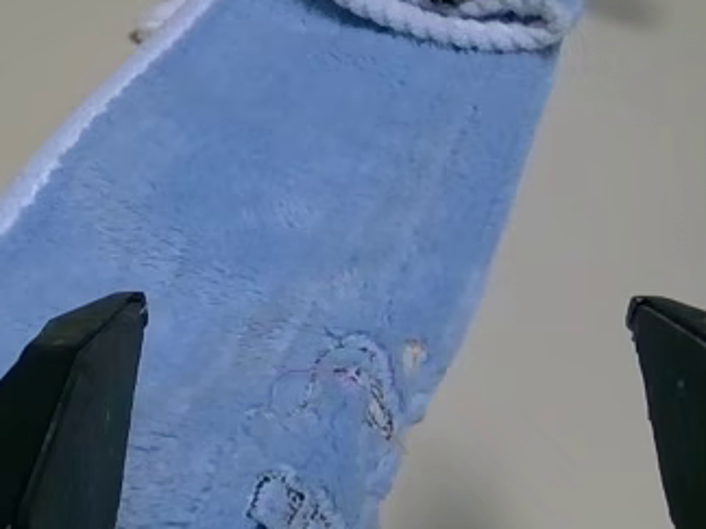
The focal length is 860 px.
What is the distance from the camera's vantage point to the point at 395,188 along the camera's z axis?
0.730ft

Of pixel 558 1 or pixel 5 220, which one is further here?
pixel 558 1

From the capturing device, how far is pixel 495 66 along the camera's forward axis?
26.5cm

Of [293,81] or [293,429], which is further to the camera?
[293,81]

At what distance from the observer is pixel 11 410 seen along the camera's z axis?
8.5 centimetres

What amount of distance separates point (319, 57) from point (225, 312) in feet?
0.321

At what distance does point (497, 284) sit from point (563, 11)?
0.110 meters

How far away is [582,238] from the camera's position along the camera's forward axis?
0.758ft

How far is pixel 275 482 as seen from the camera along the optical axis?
16.5 cm

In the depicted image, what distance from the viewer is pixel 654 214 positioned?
24.1cm

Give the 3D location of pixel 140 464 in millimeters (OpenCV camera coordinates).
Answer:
(-40, 38, 162)

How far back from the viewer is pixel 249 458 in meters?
0.167

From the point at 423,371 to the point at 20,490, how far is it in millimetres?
126

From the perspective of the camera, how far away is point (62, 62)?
24.3 cm

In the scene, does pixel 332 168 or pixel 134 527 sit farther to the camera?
pixel 332 168

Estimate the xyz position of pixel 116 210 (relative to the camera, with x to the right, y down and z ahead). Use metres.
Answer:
(-0.056, -0.013, 0.199)

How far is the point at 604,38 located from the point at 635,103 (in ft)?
0.114
